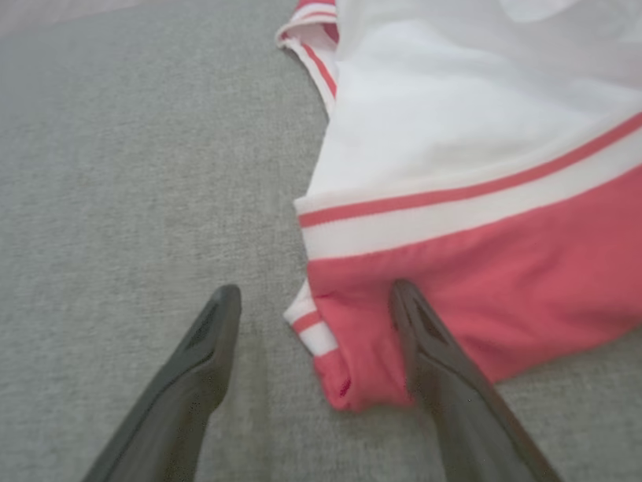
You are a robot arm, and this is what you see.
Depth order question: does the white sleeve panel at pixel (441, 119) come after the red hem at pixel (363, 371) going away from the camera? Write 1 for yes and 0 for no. 1
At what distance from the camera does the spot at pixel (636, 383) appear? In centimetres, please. Around 9 centimetres.
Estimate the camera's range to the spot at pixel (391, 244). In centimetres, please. Close to 10 centimetres.
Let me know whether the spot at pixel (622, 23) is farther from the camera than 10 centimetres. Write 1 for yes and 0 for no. 1
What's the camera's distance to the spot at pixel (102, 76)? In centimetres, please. That's 20 centimetres.
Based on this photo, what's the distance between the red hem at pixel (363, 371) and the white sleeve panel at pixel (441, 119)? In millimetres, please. The distance is about 82 millimetres.
